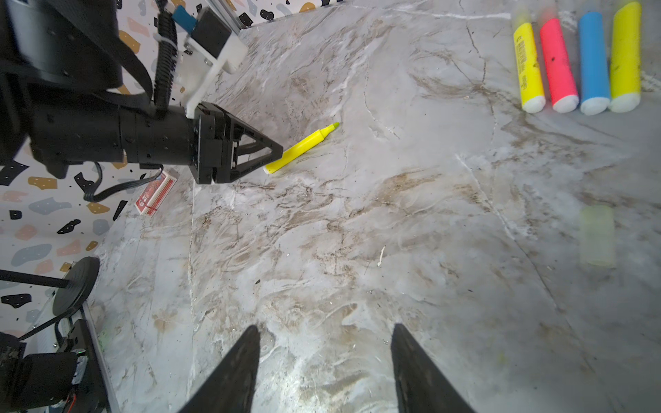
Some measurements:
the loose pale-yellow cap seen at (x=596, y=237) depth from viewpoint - 0.158m
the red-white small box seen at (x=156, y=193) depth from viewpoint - 0.462m
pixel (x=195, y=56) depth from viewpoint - 0.214m
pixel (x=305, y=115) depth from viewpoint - 0.363m
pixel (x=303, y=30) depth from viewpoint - 0.482m
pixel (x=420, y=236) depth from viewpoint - 0.212m
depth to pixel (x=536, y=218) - 0.177m
